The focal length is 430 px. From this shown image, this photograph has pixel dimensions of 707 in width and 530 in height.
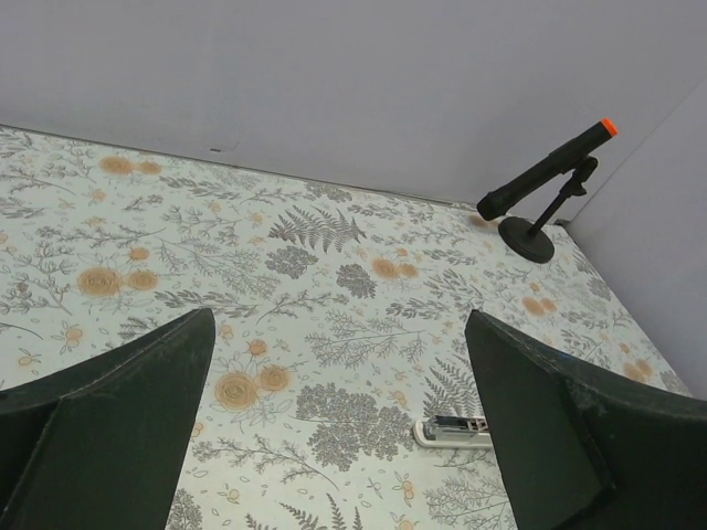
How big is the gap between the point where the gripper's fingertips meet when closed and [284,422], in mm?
297

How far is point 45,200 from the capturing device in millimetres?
489

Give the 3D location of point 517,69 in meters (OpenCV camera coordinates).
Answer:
(0.272, -0.315, 0.677)

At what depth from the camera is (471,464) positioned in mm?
453

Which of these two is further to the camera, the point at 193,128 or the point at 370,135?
the point at 370,135

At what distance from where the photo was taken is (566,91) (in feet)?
2.382

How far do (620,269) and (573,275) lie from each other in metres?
0.137

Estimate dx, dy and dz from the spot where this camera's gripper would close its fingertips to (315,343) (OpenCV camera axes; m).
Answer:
(-0.032, 0.066, 0.338)

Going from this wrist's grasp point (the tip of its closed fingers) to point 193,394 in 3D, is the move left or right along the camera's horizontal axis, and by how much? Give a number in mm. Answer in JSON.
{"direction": "left", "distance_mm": 44}

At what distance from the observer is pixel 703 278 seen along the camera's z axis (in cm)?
73.5

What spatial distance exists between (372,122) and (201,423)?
20.25 inches

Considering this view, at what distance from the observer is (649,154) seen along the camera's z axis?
0.834 meters

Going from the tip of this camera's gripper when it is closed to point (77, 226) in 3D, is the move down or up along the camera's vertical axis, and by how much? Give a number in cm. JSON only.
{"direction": "up", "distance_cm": 6.5}

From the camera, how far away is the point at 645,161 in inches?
33.06

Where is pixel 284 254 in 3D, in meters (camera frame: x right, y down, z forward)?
(-0.079, -0.019, 0.569)

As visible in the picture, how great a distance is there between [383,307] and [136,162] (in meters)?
0.388

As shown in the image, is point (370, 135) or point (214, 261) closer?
point (214, 261)

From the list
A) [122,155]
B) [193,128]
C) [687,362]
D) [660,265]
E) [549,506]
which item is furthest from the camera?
[660,265]

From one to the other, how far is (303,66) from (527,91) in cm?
37.5

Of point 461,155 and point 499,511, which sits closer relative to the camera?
point 499,511

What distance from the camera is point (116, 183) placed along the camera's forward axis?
0.546m

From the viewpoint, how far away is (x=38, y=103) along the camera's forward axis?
1.842 feet

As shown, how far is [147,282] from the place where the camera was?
0.463 meters

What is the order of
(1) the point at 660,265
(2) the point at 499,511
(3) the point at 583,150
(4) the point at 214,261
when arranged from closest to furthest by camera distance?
(2) the point at 499,511
(4) the point at 214,261
(3) the point at 583,150
(1) the point at 660,265

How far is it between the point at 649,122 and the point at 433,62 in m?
0.481

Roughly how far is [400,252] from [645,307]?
52.1cm

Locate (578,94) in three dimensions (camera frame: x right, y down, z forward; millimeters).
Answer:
(402, -300, 737)
